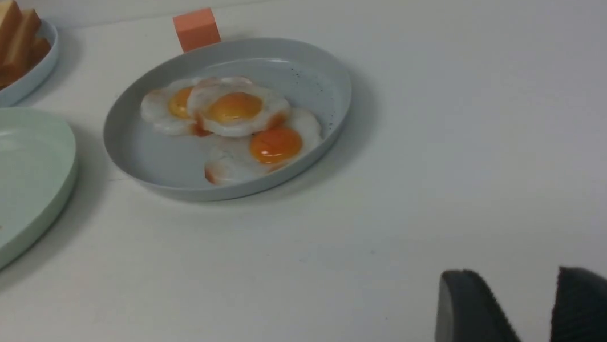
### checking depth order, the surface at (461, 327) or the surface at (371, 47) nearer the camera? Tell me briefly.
Closer: the surface at (461, 327)

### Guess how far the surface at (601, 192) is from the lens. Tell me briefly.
30.5 cm.

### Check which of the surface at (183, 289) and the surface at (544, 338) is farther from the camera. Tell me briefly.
I'd go with the surface at (183, 289).

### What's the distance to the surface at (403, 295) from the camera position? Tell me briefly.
Its depth is about 27.4 cm.

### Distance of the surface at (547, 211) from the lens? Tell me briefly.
It's 30.0 cm away.

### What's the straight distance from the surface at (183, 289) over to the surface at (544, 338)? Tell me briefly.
About 19.1 cm apart.

